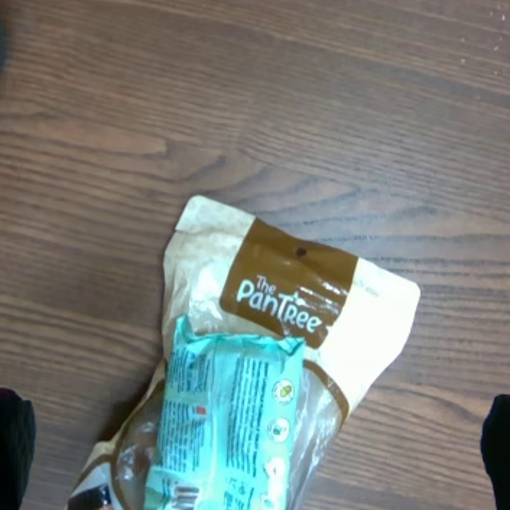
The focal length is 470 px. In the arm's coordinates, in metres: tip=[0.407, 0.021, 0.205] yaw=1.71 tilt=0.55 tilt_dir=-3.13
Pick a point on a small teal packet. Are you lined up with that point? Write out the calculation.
Small teal packet: pixel (221, 465)
Going straight down, the gripper lands at: (224, 341)
Offset right in the picture ~ 0.000 m
Offset up in the picture ~ -0.067 m
Picture right, in the arm's axes = (cos(yaw), sin(yaw)) = (cos(1.71), sin(1.71)) = (-0.139, 0.990)
Picture up, in the arm's axes = (-sin(yaw), cos(yaw)) = (-0.990, -0.139)
Move = offset right * picture right + offset up * picture up = 0.000 * (-0.139, 0.990) + (-0.067) * (-0.990, -0.139) = (0.066, 0.009) m
Goal = tip + move = (0.407, 0.021) + (0.066, 0.009) = (0.473, 0.030) m
Length of the move = sqrt(0.066**2 + 0.009**2) = 0.067 m
Lined up (within 0.02 m)? 0.067 >= 0.02, so no
